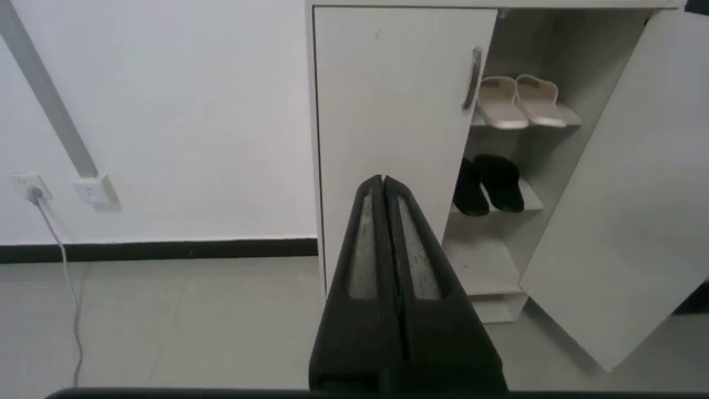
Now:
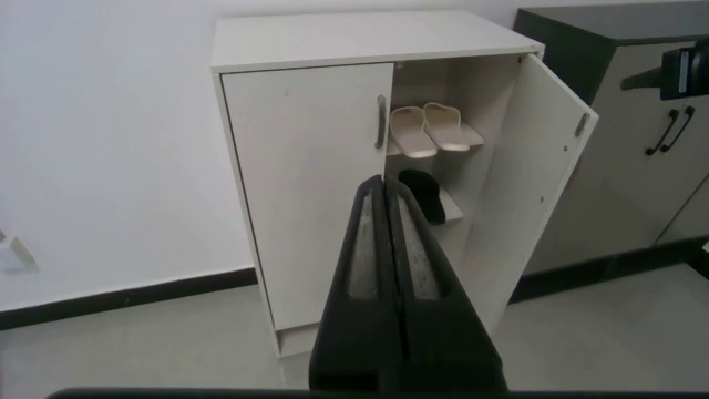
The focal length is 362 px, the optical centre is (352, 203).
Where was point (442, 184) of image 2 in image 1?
[523, 171]
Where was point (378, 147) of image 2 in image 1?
[465, 109]
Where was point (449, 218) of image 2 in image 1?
[527, 208]
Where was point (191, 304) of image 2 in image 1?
[248, 265]
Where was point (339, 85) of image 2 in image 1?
[434, 31]
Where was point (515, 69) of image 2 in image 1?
[637, 33]
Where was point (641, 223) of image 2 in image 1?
out of view
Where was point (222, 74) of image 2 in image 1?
[314, 7]
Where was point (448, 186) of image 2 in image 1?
[528, 174]
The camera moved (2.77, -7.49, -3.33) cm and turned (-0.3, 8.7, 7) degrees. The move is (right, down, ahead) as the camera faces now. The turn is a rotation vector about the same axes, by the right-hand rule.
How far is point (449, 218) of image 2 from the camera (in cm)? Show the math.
In image 1: (527, 208)
Lens distortion: small
Without the rotation = (527, 208) rotated by (0.3, -8.7, -7) degrees = (463, 189)
Parallax in y = 189 - 218 = -29 px
Pixels from centre = 189 - 203 = -14 px
Depth = (focal length * move down - pixels from centre * move ahead) / parallax = (362 * (-7.49) - (-14) * (-3.33)) / (-29) = (-2711.38 - 46.62) / (-29) = -2758 / (-29) = 95.1 cm
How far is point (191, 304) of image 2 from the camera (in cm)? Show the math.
In image 1: (248, 265)
Lens distortion: small
Without the rotation = (248, 265) rotated by (0.3, -8.7, -7) degrees = (195, 283)
Parallax in y = 283 - 304 = -21 px
Pixels from centre = 283 - 203 = 80 px
Depth = (focal length * move down - pixels from centre * move ahead) / parallax = (362 * (-7.49) - 80 * (-3.33)) / (-21) = (-2711.38 - (-266.4)) / (-21) = -2444.98 / (-21) = 116.4 cm
